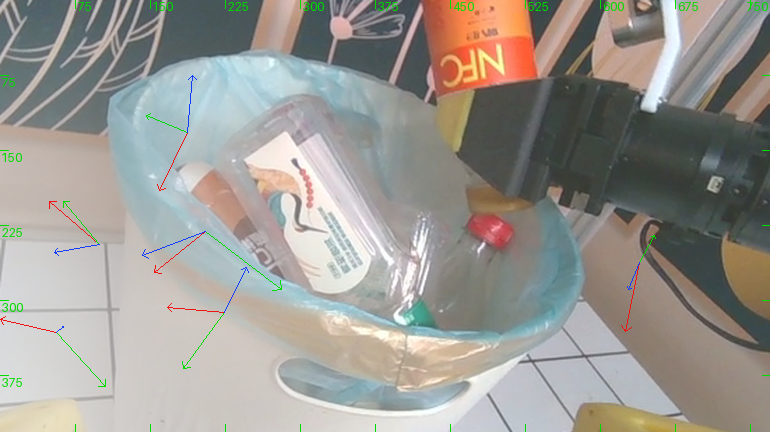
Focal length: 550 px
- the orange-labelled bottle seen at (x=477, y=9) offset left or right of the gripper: 0.08 m right.
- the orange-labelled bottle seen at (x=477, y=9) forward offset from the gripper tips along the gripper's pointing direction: 0.25 m.
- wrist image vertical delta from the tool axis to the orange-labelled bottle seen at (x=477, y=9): 0.05 m up.
